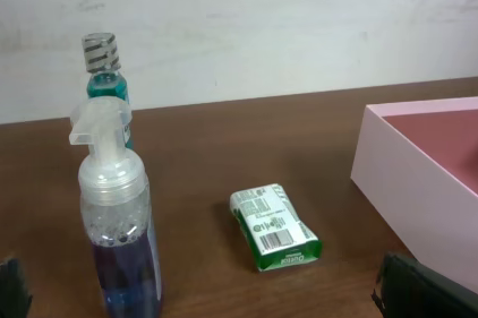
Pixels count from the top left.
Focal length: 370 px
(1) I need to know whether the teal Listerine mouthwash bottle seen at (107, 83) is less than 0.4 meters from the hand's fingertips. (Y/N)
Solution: Y.
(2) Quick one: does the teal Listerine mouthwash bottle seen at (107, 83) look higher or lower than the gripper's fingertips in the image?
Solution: Higher.
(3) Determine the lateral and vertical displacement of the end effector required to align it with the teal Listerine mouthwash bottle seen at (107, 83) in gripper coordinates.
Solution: Left by 0.093 meters, down by 0.026 meters.
